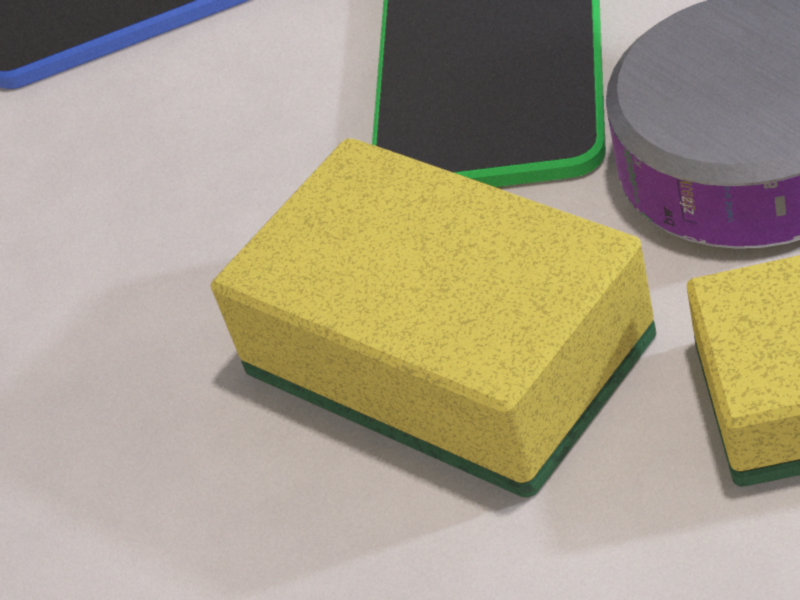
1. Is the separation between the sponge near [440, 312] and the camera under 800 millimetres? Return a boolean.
true
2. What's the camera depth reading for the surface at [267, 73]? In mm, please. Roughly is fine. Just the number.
685
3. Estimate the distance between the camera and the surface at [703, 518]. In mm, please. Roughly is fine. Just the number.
518
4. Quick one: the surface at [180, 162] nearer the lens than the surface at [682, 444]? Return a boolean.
false
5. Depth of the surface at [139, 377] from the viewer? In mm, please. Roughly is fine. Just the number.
597
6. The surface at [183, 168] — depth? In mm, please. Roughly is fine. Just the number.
660
